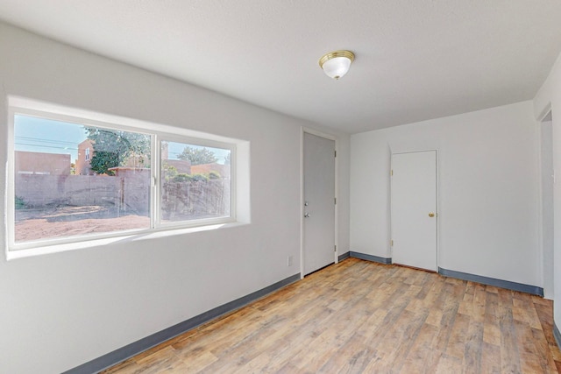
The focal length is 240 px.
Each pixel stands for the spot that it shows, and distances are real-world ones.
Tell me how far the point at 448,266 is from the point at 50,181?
15.3 ft

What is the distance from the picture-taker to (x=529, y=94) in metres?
2.71

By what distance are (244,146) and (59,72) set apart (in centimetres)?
168

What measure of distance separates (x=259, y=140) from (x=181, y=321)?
206cm

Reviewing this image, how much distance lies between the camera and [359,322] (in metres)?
2.39

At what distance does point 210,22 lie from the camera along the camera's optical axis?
57.6 inches

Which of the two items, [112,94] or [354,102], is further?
[354,102]

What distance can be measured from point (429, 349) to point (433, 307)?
0.82m

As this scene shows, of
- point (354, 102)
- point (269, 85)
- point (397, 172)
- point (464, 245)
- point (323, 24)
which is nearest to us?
point (323, 24)

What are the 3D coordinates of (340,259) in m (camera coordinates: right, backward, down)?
(1.08, -4.36, 1.31)

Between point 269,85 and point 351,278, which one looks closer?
point 269,85

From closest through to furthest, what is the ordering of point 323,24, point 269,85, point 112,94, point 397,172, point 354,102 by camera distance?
point 323,24
point 112,94
point 269,85
point 354,102
point 397,172

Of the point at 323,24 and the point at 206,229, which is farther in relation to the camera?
the point at 206,229

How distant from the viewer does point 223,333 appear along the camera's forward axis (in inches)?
87.8

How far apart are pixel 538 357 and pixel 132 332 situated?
319 cm

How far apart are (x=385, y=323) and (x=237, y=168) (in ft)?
7.53

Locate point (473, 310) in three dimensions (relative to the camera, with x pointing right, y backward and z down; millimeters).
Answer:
(2081, -2602, 1331)

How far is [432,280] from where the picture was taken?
3424mm

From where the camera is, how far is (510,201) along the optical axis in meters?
3.07

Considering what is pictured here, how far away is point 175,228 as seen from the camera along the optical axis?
2398mm

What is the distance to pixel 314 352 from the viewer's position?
197cm

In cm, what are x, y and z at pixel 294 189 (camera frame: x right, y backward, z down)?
(19, -345, 4)

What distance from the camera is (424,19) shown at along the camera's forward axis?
1.45 meters
